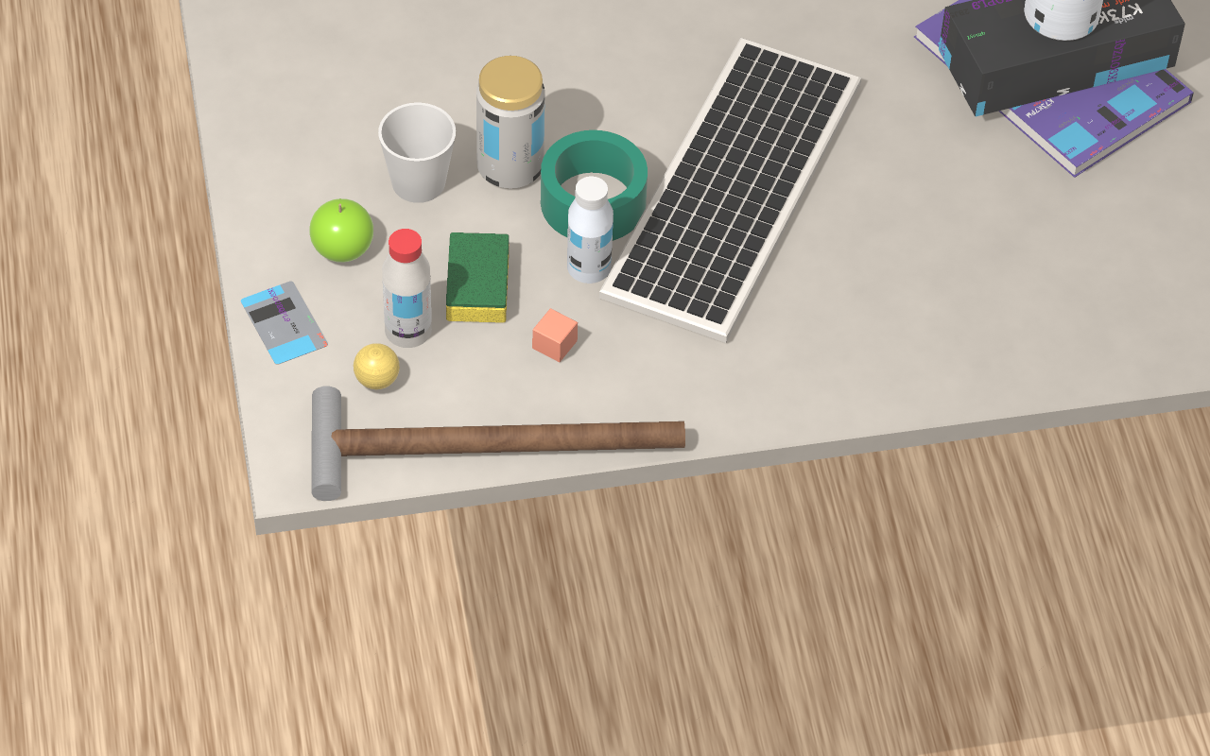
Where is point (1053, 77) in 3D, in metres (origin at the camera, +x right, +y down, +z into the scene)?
(0.441, -0.295, 3.299)

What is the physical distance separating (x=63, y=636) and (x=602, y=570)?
2.113 feet

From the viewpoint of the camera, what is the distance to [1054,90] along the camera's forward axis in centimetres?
331.6

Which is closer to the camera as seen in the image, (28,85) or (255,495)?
(255,495)

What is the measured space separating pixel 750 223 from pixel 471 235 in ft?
0.882

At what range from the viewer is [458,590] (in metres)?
4.006

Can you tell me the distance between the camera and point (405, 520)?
4065 millimetres

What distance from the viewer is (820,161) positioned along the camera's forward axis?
3.283 m

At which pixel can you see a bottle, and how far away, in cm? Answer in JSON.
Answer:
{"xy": [406, 290], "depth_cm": 306.9}

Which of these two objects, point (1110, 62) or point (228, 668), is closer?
point (1110, 62)

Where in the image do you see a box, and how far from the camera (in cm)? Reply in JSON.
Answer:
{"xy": [1046, 66], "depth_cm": 328.1}

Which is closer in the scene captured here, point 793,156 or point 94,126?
point 793,156

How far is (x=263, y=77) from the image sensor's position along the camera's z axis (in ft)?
10.946

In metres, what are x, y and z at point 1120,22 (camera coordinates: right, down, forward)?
(0.508, -0.350, 3.301)

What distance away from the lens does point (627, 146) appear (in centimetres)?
323.1

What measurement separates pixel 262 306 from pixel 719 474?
42.45 inches

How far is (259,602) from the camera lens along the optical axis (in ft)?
13.086

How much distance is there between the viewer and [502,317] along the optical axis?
3150mm

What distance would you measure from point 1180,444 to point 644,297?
1.218 m
